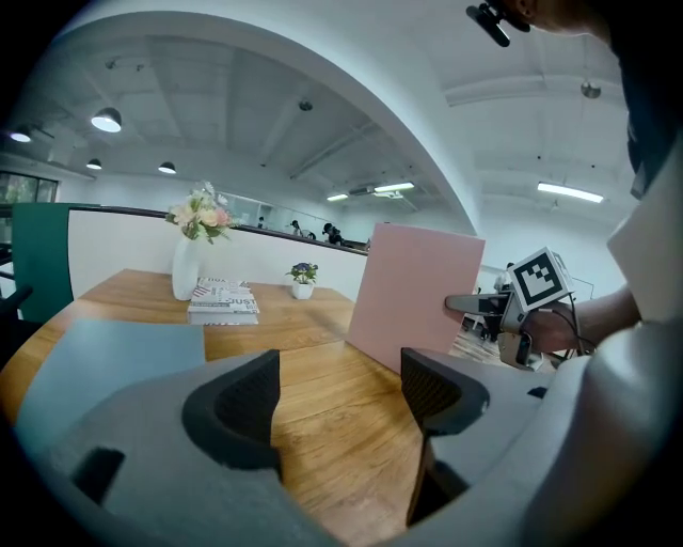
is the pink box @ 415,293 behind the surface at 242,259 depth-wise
No
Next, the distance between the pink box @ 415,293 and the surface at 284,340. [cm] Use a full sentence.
From the pink box @ 415,293 to the surface at 284,340 it is 30.9cm.
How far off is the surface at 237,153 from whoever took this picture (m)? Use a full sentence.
Seen from the camera, the surface at 237,153 lies at a depth of 3.970m.
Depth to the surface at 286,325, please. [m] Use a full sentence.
The estimated depth of the surface at 286,325 from the camera is 0.414m.
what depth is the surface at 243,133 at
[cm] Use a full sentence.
In this image, the depth of the surface at 243,133 is roughly 297.7cm.
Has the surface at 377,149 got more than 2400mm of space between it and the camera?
Yes
